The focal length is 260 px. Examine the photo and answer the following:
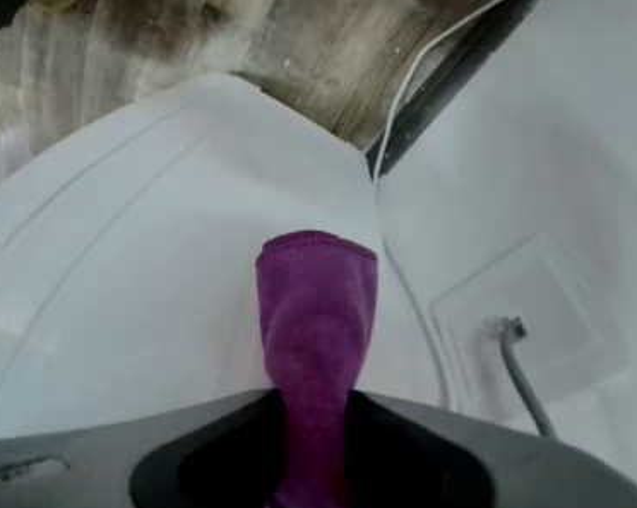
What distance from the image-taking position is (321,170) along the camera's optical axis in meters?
0.289

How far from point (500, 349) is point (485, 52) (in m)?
0.339

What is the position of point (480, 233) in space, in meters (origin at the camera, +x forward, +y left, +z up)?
(0.162, -0.112, 0.014)

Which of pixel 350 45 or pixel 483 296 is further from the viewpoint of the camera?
pixel 350 45

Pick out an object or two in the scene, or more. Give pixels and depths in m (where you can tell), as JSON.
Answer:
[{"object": "white water dispenser", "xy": [110, 295]}, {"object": "purple cloth", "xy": [319, 308], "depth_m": 0.101}, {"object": "grey cable", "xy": [519, 378]}]

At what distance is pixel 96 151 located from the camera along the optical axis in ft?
0.435

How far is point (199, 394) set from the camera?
97 millimetres

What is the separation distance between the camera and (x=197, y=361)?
0.105m

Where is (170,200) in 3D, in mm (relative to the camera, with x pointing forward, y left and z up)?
(147, 93, 33)

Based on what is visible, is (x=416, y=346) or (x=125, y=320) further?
(x=416, y=346)

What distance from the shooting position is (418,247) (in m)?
0.215

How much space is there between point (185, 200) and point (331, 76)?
32.6cm

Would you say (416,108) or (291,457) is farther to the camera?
(416,108)

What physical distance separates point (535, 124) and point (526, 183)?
0.191 feet

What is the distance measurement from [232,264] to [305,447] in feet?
0.338

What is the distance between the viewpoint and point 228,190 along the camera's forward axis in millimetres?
183

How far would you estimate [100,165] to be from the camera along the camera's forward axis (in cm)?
12.9

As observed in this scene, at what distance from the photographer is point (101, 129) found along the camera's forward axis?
14.5 cm
